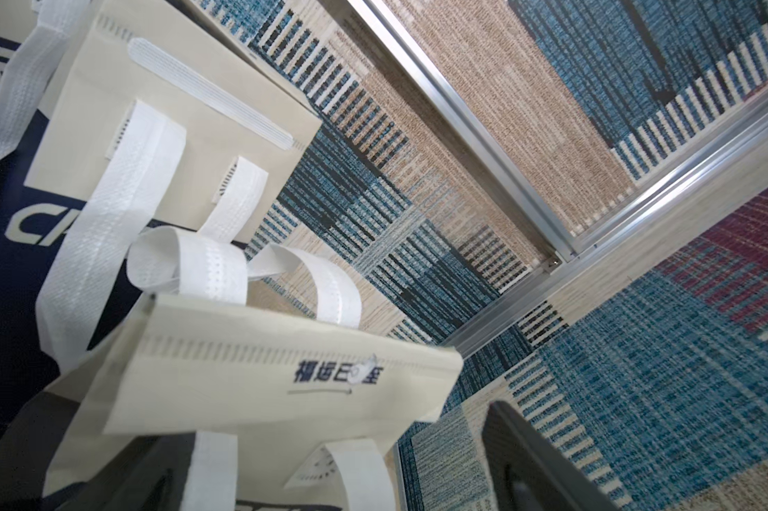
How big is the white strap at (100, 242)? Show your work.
True span ≈ 11.3 cm
Edge pixels: (45, 352), (164, 115)
Apparent span = √((164 − 45)² + (352 − 115)²) = 265 px
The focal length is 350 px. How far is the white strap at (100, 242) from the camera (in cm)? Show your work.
Depth = focal length × true span / apparent span = 350 × 11.3 / 265 = 14.9 cm
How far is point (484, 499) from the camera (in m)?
0.471
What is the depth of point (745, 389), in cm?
34.2
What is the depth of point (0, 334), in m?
0.177
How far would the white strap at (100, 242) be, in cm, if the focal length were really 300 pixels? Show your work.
Depth = focal length × true span / apparent span = 300 × 11.3 / 265 = 12.8 cm
